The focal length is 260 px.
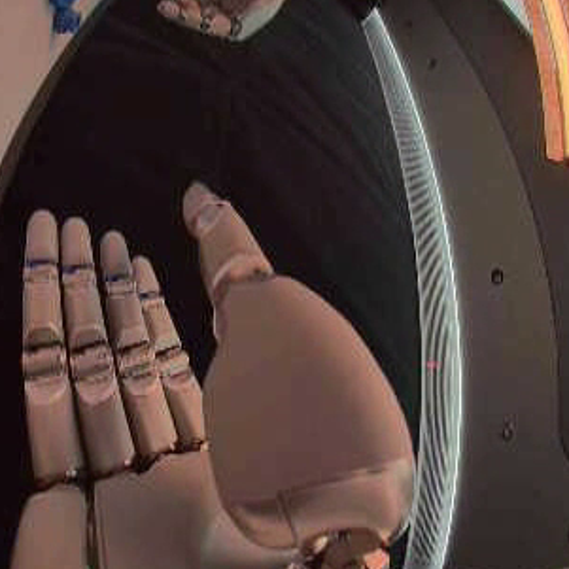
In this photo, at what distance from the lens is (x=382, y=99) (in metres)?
1.770

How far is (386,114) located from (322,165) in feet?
3.684

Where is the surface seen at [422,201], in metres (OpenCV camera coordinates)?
(0.841, -0.397, 1.439)

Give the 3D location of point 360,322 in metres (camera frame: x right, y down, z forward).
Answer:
(0.287, 0.110, 0.958)

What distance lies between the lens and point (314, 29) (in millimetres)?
1378

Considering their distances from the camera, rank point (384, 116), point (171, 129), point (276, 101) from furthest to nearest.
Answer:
point (384, 116)
point (276, 101)
point (171, 129)

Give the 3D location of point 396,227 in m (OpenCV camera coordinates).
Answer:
(0.602, -0.242, 1.326)

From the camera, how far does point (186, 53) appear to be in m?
0.666

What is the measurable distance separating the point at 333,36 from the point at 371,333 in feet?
5.376

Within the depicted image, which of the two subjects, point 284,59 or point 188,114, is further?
point 284,59

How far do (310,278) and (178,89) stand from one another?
24.20 inches

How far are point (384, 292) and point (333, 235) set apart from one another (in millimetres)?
343

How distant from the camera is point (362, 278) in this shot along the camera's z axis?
102.1 centimetres

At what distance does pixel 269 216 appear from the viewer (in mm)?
768

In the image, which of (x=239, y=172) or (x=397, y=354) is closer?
(x=239, y=172)

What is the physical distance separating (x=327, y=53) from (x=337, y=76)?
16.1 centimetres

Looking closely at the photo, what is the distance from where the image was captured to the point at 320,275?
87.0 centimetres

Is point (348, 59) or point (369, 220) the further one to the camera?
point (348, 59)

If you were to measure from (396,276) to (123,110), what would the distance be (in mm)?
1204

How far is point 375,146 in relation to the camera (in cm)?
141.4

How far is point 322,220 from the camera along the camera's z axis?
0.935 m

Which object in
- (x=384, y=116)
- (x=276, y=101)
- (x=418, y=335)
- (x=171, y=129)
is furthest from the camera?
(x=384, y=116)

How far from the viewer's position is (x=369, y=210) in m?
1.179
